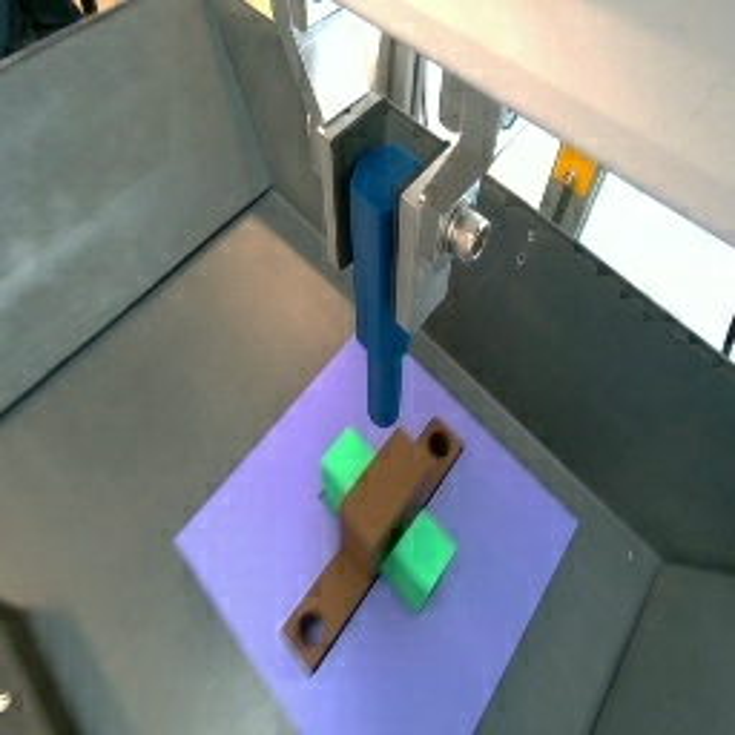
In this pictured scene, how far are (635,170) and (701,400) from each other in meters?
0.354

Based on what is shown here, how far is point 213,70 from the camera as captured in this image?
0.550 meters

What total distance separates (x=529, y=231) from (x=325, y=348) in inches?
8.88

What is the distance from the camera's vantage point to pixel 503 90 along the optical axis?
0.070m

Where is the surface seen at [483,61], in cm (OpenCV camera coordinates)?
(2.0, -3.6, 7.0)

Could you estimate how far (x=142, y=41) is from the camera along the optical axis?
506 mm

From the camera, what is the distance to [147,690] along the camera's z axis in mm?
355

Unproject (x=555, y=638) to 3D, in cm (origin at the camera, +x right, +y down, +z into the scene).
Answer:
(16.6, 17.3, 37.6)

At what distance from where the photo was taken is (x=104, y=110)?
48.9 cm

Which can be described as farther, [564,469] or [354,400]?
[564,469]

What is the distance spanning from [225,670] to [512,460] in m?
0.272

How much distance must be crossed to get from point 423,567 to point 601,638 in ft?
0.653

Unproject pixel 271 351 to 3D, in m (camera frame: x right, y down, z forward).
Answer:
(-0.096, -0.013, 0.490)

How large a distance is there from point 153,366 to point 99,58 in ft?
0.853

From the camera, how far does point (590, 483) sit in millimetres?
427

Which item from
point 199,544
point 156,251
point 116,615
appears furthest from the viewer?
point 156,251

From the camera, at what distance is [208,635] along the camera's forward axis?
37.3cm

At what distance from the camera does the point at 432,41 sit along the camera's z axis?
75mm

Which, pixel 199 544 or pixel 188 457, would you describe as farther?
pixel 188 457

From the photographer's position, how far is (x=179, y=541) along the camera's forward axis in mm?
350

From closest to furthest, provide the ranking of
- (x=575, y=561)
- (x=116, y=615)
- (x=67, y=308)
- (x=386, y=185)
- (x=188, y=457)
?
(x=386, y=185), (x=116, y=615), (x=575, y=561), (x=188, y=457), (x=67, y=308)

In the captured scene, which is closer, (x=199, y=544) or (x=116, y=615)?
(x=199, y=544)

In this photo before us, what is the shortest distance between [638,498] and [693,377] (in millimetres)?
106
